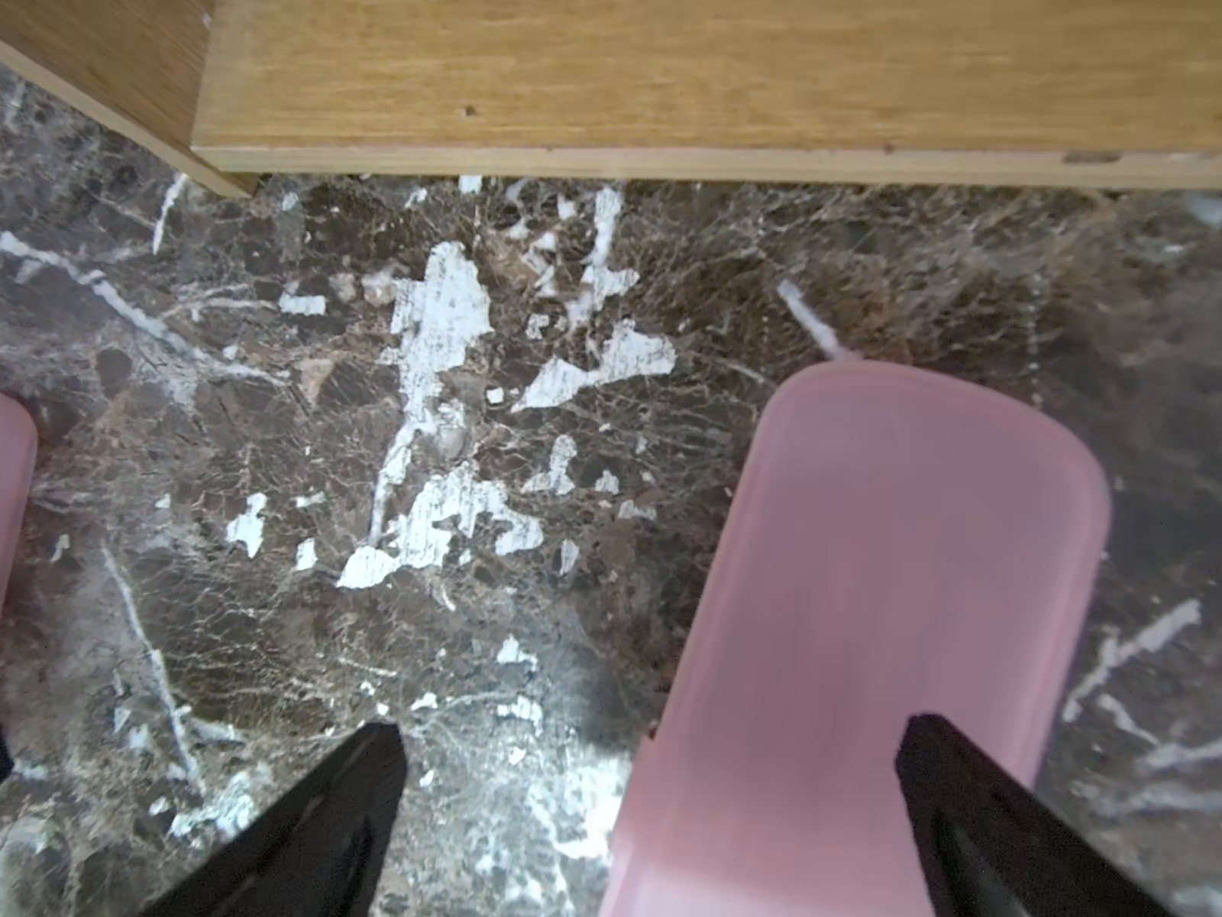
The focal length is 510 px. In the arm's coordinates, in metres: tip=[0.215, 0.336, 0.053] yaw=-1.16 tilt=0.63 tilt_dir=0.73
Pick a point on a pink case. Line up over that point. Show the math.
Pink case: pixel (910, 555)
Going straight down, the gripper lands at: (679, 687)
Offset right in the picture ≈ 0.057 m
Offset up in the picture ≈ 0.034 m
Picture right, in the arm's axes = (cos(yaw), sin(yaw)) = (cos(-1.16), sin(-1.16)) = (0.399, -0.917)
Picture up, in the arm's axes = (-sin(yaw), cos(yaw)) = (0.917, 0.399)
Move = offset right · picture right + offset up · picture up = 0.057 · (0.399, -0.917) + 0.034 · (0.917, 0.399) = (0.054, -0.039) m
Goal = tip + move = (0.215, 0.336) + (0.054, -0.039) = (0.269, 0.297) m
Distance to move = √(0.054² + (-0.039)²) = 0.067 m
Lined up to begin with (within 0.02 m)? 0.067 ≥ 0.02, so no
